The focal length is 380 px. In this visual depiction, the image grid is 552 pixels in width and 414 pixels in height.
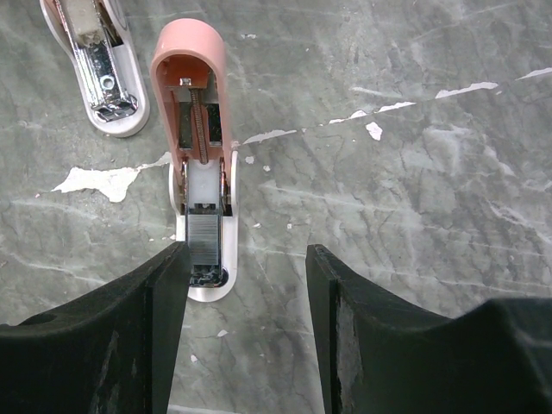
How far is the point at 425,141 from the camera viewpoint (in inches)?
7.06

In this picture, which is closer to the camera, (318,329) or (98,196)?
(318,329)

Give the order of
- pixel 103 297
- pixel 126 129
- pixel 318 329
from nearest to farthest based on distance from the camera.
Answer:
pixel 103 297 < pixel 318 329 < pixel 126 129

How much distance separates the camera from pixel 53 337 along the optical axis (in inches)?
2.06

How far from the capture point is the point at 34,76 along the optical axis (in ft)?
0.560

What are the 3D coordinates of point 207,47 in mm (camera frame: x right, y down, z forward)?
(-20, -46, 108)

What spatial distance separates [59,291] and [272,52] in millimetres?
150

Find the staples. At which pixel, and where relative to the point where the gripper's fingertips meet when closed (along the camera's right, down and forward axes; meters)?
[205,239], offset (-0.017, -0.005, 0.001)

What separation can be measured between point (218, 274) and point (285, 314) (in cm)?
4.0

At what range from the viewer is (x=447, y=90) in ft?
0.591

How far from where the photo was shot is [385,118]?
0.586ft

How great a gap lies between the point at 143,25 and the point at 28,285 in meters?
0.134

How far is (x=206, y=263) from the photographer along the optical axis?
0.505ft

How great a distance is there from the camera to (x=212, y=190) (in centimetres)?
15.4

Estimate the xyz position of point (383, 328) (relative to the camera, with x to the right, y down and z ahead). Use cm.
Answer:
(1.7, 2.0, 6.2)

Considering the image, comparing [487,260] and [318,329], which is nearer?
[318,329]

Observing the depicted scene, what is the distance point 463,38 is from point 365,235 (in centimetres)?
10.6

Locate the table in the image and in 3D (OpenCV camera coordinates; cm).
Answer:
[450,216], at (8.2, 0.4, 17.9)

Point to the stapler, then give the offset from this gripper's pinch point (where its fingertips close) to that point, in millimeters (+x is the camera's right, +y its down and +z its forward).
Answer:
[193, 95], offset (-16, -55, -25)

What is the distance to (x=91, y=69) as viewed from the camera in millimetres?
161
